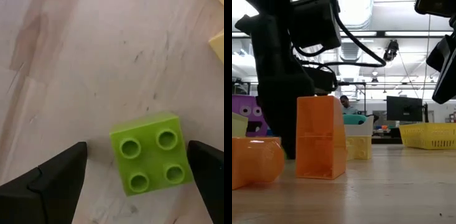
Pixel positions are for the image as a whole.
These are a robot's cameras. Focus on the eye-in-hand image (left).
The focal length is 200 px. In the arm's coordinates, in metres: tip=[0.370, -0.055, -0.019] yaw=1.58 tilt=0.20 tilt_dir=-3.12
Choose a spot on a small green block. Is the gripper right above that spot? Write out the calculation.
Small green block: at (151, 152)
Going straight down, the gripper lands at: (139, 149)
Offset right in the image ≈ 0.003 m
Offset up in the image ≈ 0.007 m
Image right, in the arm's axes = (cos(yaw), sin(yaw)) = (cos(1.58), sin(1.58)) = (-0.009, 1.000)
Image up, in the arm's axes = (-sin(yaw), cos(yaw)) = (-1.000, -0.009)
Move = offset right × image right + offset up × image up = 0.003 × (-0.009, 1.000) + 0.007 × (-1.000, -0.009) = (-0.007, 0.003) m
New position = tip + move = (0.370, -0.055) + (-0.007, 0.003) = (0.363, -0.052) m
Distance to move = √((-0.007)² + 0.003²) = 0.008 m
Lined up (within 0.02 m)? 0.008 < 0.02, so yes
